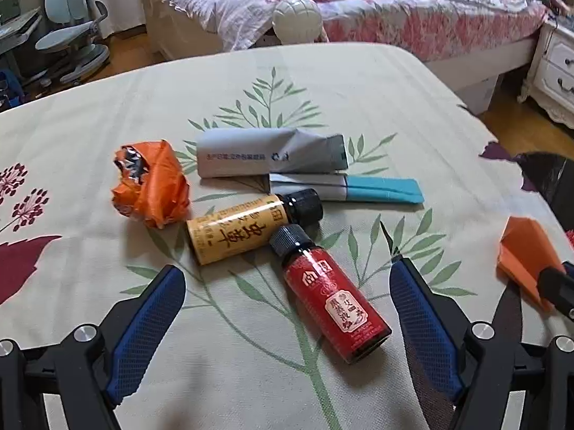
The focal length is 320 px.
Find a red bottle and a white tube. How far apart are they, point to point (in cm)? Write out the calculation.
Red bottle: at (347, 319), depth ≈ 11.7 cm
White tube: at (256, 151), depth ≈ 18.7 cm
Difference across the image ≈ 8.3 cm
Depth difference = 18.7 - 11.7 = 7.0 cm
Straight-line distance = sqrt(difference across the image^2 + depth difference^2) = sqrt(8.3^2 + 7.0^2) = 10.9 cm
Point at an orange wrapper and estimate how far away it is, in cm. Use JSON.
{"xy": [152, 192], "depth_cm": 14.9}
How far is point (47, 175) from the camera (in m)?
0.216
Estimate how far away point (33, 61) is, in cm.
186.8
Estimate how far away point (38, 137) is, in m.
0.259
